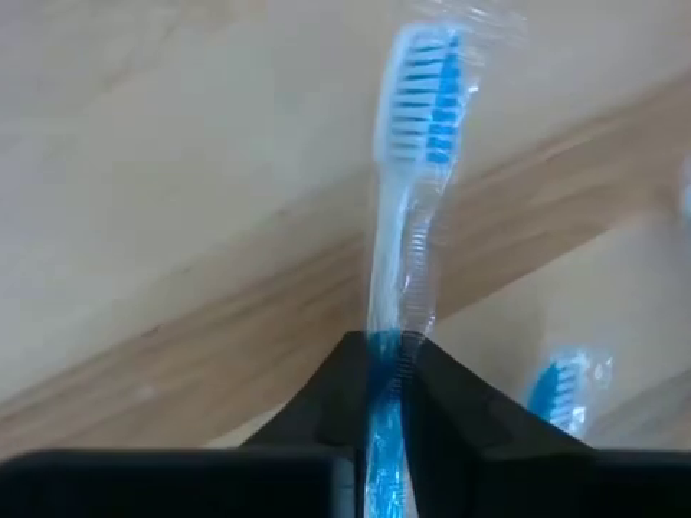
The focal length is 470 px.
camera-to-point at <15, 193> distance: 11 cm
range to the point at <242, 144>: 11 cm
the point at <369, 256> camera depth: 11 cm
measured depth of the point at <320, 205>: 11 cm
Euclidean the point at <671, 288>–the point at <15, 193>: 16 cm
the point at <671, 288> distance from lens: 12 cm
